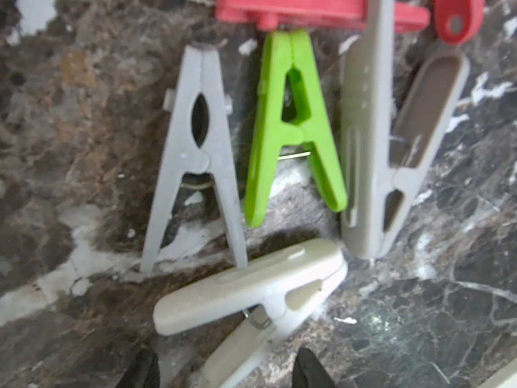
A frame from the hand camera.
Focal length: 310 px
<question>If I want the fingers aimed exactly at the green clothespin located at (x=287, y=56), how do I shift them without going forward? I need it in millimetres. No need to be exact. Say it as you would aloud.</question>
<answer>Right by sixteen millimetres / up by eighty-two millimetres.</answer>
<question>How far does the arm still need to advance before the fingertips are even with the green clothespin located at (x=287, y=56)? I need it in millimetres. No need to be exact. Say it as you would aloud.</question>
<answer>Twenty-one millimetres.</answer>
